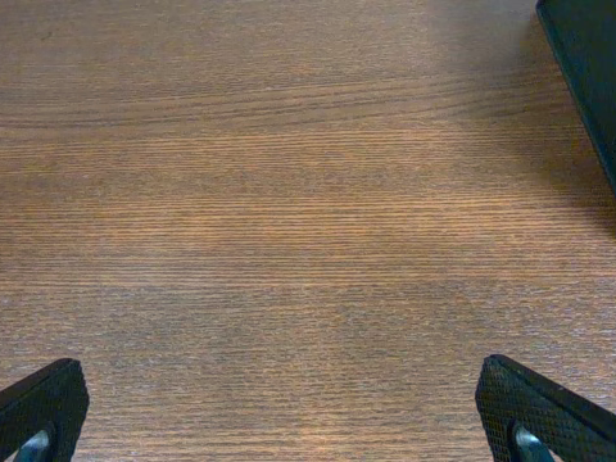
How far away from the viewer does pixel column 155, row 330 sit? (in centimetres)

Approx. 19.1 centimetres.

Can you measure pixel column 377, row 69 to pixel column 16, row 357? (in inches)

Approx. 10.1 inches.

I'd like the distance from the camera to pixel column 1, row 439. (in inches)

Approx. 2.6 inches.

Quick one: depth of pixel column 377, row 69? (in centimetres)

Approx. 26.9 centimetres.

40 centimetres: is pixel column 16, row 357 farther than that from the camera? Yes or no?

No.

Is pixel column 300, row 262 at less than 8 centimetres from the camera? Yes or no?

No.

